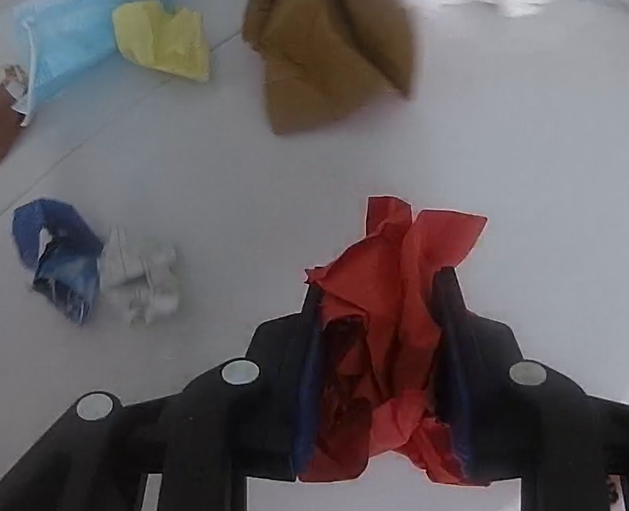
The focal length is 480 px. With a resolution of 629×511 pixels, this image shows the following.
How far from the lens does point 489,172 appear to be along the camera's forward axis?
172 millimetres

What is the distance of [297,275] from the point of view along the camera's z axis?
183 millimetres

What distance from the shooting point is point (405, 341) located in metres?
0.09

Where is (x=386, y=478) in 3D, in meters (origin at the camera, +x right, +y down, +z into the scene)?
(0.023, 0.080, 0.157)

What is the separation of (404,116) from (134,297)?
0.13 metres

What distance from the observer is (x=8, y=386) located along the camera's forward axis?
211mm

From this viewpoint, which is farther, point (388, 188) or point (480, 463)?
point (388, 188)

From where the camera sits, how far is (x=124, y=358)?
19.5 cm

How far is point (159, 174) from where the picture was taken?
213 mm

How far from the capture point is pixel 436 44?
191mm

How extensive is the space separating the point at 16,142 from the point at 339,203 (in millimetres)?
210

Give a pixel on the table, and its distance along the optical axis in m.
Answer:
(618, 116), 0.162 m

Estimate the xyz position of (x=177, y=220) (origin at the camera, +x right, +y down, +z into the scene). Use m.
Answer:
(-0.060, -0.014, 0.204)

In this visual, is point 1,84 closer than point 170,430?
No

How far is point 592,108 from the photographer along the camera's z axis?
0.543ft

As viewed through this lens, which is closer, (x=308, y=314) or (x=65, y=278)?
(x=308, y=314)

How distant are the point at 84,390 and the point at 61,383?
15mm
